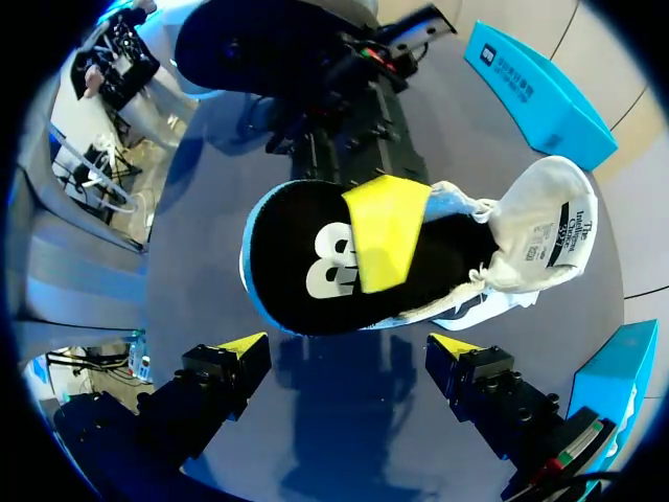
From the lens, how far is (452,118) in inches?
10.69

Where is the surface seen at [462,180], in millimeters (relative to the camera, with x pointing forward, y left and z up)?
(241, -145, 98)

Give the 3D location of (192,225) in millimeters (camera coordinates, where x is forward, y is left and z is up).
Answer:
(228, 199, 41)

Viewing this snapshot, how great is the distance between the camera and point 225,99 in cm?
29.1

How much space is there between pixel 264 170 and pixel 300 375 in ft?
0.78

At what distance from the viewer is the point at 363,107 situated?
2.91 inches

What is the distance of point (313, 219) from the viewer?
0.08 metres

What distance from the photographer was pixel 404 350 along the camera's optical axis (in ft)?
0.64

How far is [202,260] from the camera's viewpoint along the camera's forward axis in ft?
0.71

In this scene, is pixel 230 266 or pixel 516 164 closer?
pixel 230 266

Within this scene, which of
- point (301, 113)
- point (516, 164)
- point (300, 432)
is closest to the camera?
point (301, 113)

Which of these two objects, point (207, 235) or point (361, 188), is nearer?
point (361, 188)

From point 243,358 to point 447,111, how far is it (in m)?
0.40

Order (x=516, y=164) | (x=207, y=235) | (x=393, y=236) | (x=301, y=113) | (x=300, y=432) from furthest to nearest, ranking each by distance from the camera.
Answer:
(x=516, y=164) > (x=207, y=235) > (x=300, y=432) > (x=301, y=113) > (x=393, y=236)

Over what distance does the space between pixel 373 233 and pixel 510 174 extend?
315 mm

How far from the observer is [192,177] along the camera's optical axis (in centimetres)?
24.6

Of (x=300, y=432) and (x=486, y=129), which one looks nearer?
(x=300, y=432)

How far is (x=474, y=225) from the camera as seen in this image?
0.12 metres

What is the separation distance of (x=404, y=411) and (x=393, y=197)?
0.21 meters

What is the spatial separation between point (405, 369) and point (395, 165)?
19.1cm

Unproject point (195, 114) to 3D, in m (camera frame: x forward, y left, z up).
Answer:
(0.287, 0.303, 0.283)

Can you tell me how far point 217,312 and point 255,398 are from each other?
102 millimetres

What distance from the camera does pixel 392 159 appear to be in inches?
2.66
